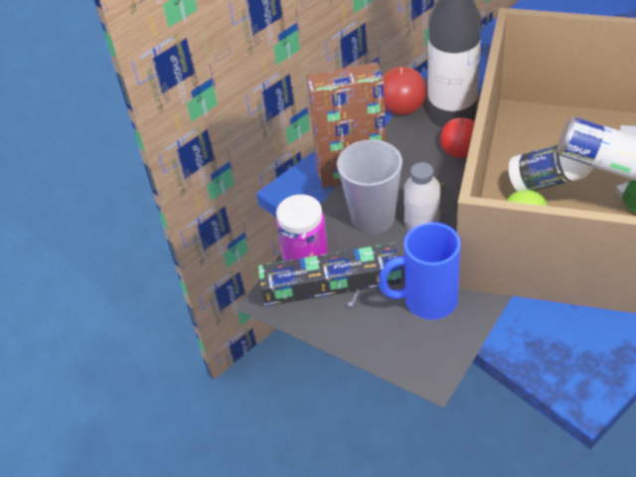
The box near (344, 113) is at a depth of 1.37 m.
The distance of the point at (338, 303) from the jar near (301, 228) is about 0.12 m.
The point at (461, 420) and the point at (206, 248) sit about 0.68 m from each other.
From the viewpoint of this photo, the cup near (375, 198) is 1.34 m away.
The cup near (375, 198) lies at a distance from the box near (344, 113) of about 0.13 m.
